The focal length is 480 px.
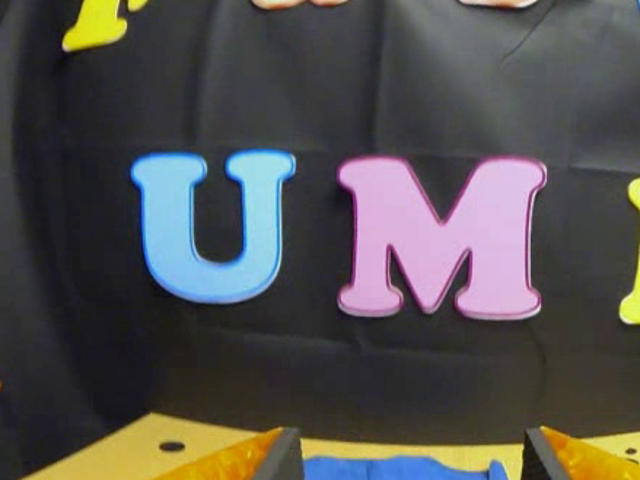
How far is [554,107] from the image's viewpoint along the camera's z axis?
2.413 feet

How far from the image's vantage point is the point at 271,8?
2.683 feet

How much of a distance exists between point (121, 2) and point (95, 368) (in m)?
0.92

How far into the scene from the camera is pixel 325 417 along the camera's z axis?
0.86 m

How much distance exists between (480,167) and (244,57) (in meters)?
0.50

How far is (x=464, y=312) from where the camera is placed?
2.544 feet

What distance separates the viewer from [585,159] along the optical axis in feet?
2.38

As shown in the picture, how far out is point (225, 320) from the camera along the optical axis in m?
0.87

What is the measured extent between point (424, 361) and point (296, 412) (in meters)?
0.29

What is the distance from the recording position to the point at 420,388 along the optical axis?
815 millimetres

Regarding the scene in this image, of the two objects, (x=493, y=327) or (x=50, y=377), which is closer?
(x=493, y=327)

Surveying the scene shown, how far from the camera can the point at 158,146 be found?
2.822 feet

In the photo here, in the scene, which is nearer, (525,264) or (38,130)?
(525,264)

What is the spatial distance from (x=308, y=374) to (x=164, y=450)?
1.147 feet

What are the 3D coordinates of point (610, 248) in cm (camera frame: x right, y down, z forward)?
(51.6, 2.1, 72.1)

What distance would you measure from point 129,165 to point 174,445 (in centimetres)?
63.1

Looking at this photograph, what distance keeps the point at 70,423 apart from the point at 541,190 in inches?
44.60

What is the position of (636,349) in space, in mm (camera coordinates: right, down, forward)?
(594, 249, 724)

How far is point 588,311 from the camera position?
73.5 cm

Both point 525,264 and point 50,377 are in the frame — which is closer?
point 525,264

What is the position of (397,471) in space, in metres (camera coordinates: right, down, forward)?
(0.115, 0.459, 0.715)
